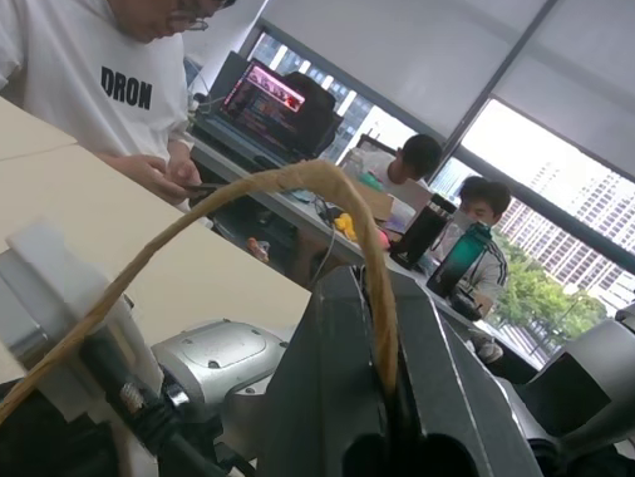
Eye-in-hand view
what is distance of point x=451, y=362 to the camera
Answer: 0.066 metres
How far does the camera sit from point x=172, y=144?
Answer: 1.145 metres
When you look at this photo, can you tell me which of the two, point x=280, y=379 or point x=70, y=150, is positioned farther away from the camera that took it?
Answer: point x=70, y=150
